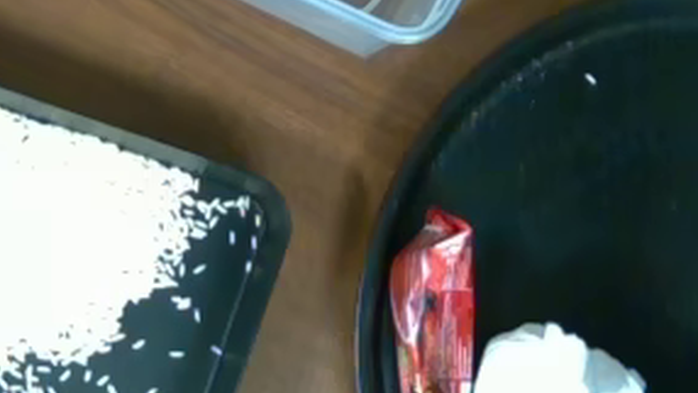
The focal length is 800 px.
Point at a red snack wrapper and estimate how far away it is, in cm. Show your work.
Pixel: (428, 279)
Edge pixels: (396, 324), (472, 324)
Size in pixels = 472 - 396 = 76 px
Real size ≈ 3.7 cm
Depth = focal length · real size / size in pixels = 800 · 3.7 / 76 = 38.9 cm
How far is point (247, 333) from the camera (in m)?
0.371
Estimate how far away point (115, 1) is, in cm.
39.4
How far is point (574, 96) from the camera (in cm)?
40.6
